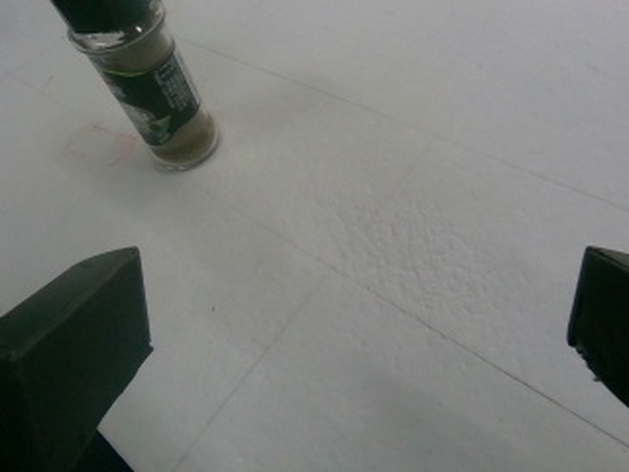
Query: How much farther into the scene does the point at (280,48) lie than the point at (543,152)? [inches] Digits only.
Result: 3.2
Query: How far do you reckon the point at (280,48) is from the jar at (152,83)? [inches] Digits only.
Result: 4.8
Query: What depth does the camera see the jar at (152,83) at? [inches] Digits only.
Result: 7.5
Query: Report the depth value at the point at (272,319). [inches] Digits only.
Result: 7.1
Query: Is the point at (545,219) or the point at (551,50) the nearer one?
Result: point at (545,219)
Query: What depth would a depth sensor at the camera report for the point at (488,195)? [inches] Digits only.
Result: 7.7
